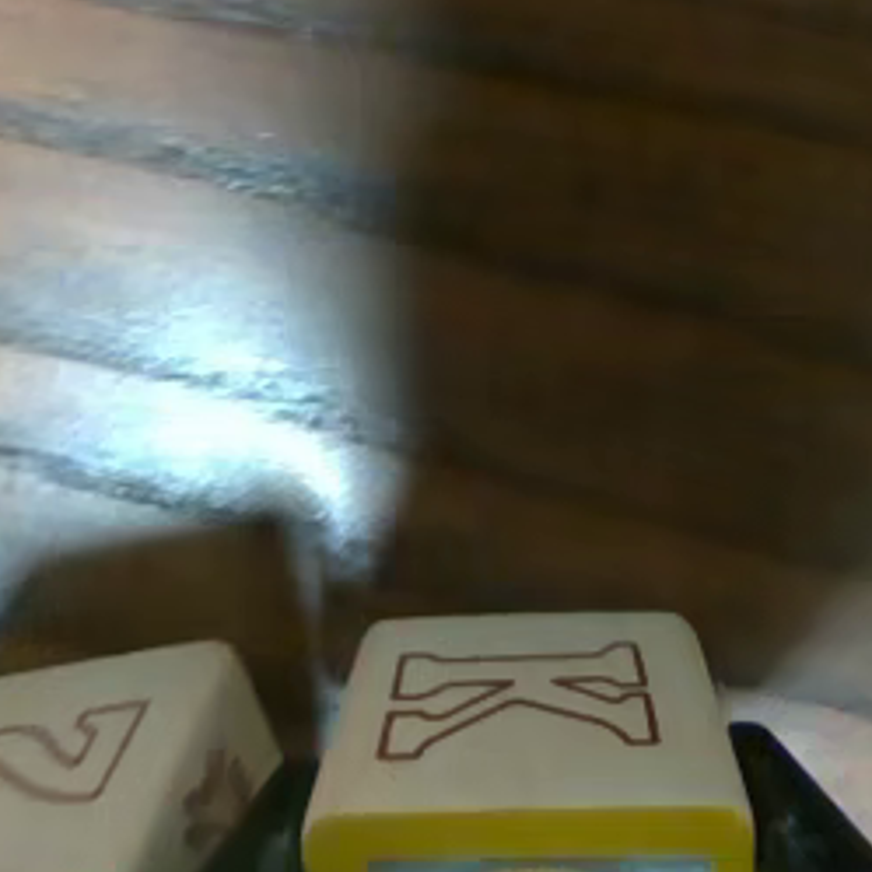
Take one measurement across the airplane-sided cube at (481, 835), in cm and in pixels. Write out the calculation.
Physical size ~ 3.0 cm
Opposite edges: (306, 835), (751, 835)
Size in pixels = 751 - 306 = 445 px
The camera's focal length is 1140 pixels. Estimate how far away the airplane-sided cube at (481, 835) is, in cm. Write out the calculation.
Depth = focal length * physical size / size in pixels = 1140 * 3.0 / 445 = 7.7 cm
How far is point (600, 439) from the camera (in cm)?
9.5
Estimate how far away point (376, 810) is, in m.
0.08
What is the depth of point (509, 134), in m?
0.09
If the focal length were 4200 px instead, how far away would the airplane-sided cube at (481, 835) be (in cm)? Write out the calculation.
Depth = focal length * physical size / size in pixels = 4200 * 3.0 / 445 = 28.3 cm
